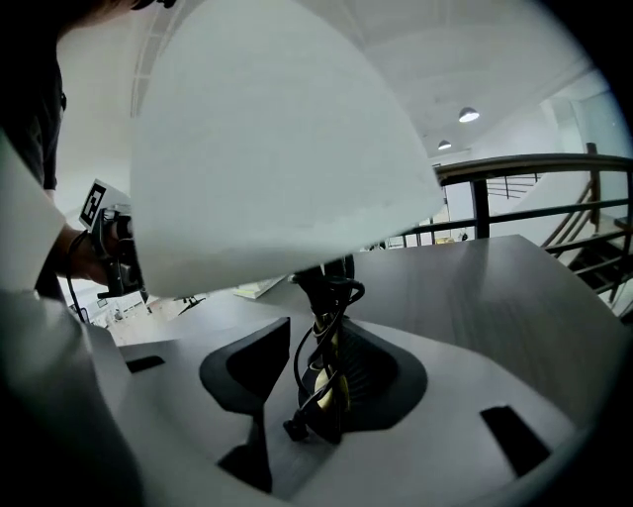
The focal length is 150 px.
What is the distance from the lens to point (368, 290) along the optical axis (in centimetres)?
37.7
